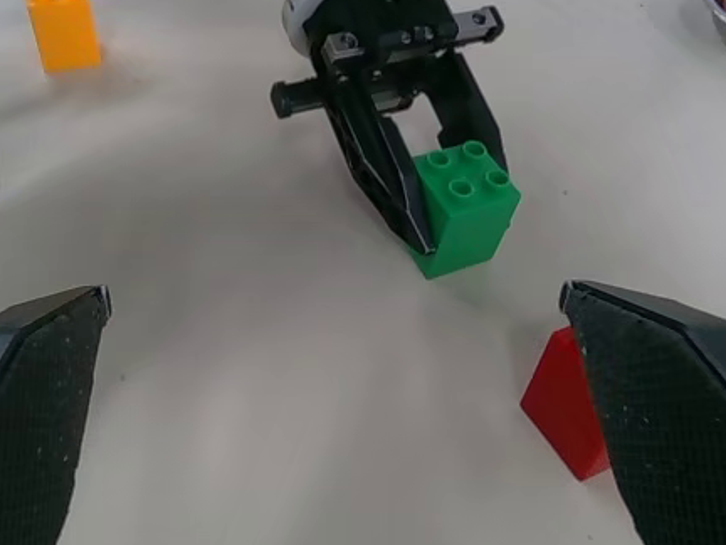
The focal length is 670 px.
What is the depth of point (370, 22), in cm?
24.8
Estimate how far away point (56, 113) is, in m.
0.331
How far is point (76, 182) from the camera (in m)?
0.294
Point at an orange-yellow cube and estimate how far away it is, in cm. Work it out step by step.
Pixel: (61, 19)
Endpoints: (32, 28), (93, 13)
Size in the image = sqrt((93 - 32)^2 + (28 - 13)^2) = 63 px
Physical size: about 3.1 cm
Distance = focal length * physical size / size in the image = 670 * 3.1 / 63 = 33.0 cm
